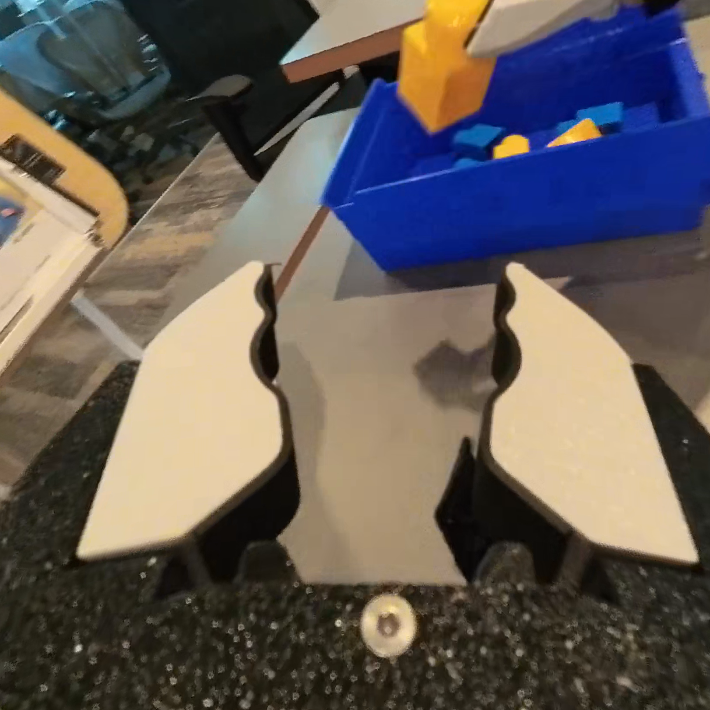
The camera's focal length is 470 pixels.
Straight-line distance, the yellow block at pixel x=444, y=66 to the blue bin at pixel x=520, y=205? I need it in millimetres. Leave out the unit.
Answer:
178
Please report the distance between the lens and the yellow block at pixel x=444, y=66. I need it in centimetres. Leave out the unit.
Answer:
18.3
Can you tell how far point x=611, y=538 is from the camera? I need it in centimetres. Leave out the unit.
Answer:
6.3
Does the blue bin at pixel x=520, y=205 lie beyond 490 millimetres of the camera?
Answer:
no
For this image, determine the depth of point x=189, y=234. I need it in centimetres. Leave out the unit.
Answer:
232.6
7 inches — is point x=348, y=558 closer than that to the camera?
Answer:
no
